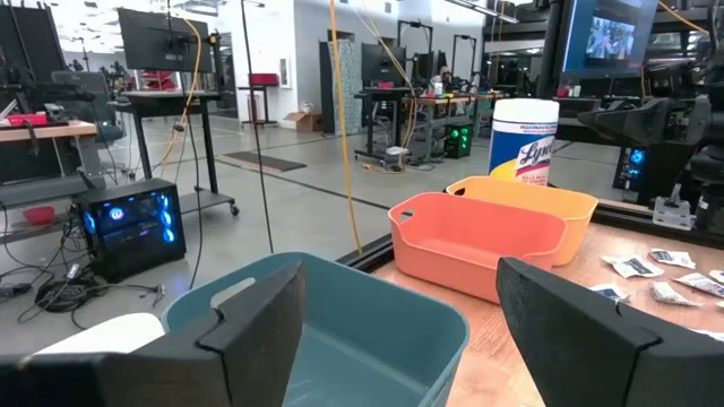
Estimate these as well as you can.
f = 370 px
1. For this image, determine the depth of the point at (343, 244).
roughly 2.17 meters
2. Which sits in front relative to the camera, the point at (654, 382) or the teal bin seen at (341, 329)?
the point at (654, 382)
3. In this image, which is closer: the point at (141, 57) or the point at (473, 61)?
the point at (141, 57)
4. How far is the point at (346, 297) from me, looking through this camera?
roughly 0.34 meters
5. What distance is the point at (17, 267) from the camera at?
roughly 1.90 meters
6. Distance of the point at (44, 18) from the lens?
roughly 2.18 meters
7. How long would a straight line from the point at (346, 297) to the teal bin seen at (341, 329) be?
roughly 0.03 meters
